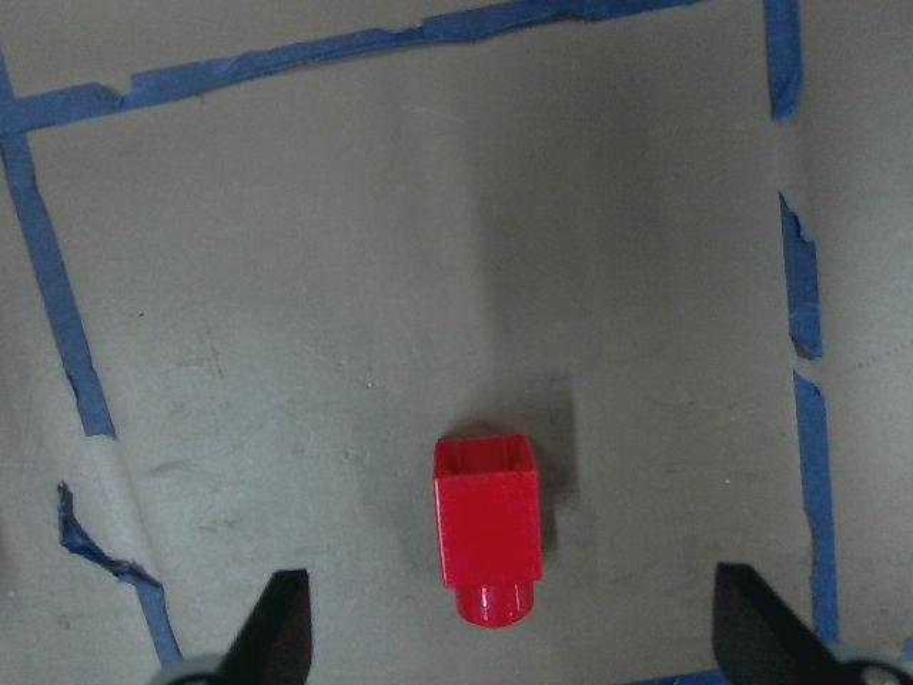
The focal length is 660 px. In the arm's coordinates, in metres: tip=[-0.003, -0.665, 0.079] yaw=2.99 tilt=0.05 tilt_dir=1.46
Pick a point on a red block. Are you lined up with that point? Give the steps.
Red block: at (487, 478)
Going straight down, the gripper lands at: (498, 513)
Gap right in the picture: about -0.004 m
Gap up in the picture: about 0.011 m
Picture right, in the arm's axes = (cos(yaw), sin(yaw)) = (cos(2.99), sin(2.99)) = (-0.989, 0.151)
Picture up, in the arm's axes = (-sin(yaw), cos(yaw)) = (-0.151, -0.989)
Move = gap right * picture right + gap up * picture up = -0.004 * (-0.989, 0.151) + 0.011 * (-0.151, -0.989) = (0.002, -0.011) m
Target = tip + move = (-0.003, -0.665) + (0.002, -0.011) = (-0.001, -0.676) m
Distance to move = sqrt(0.002^2 + (-0.011)^2) = 0.011 m
Lined up (within 0.02 m)? 0.011 < 0.02, so yes
